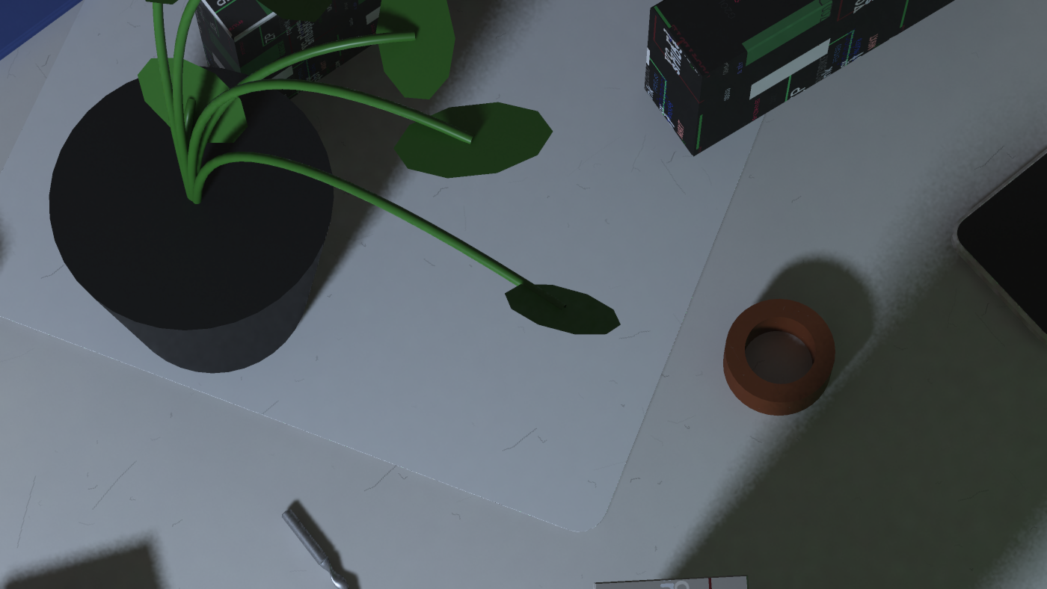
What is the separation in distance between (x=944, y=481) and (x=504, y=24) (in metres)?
0.301

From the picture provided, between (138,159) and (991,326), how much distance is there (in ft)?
1.300

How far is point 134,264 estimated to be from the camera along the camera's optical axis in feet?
4.387

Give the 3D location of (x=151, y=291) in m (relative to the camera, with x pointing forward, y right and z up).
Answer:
(1.333, -0.157, 0.001)

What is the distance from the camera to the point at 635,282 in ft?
4.757

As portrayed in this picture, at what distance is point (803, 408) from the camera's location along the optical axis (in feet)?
4.679

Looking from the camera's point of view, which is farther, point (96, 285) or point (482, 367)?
point (482, 367)

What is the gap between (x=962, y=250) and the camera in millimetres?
1447

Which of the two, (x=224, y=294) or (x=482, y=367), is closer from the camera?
(x=224, y=294)

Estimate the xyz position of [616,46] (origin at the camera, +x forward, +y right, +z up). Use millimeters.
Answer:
(1491, 44, 117)

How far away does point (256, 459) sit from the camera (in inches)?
55.99

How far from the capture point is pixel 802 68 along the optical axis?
1453 mm

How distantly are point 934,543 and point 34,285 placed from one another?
42.7 cm

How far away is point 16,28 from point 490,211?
0.792ft

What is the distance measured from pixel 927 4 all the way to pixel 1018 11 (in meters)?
0.049

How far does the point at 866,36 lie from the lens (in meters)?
1.468

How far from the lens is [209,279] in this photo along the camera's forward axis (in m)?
1.335

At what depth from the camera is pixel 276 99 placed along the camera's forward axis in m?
1.363

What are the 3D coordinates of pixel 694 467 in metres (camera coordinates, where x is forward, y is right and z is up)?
(1.419, 0.077, -0.078)

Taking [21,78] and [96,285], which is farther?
[21,78]

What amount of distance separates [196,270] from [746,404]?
0.264 metres
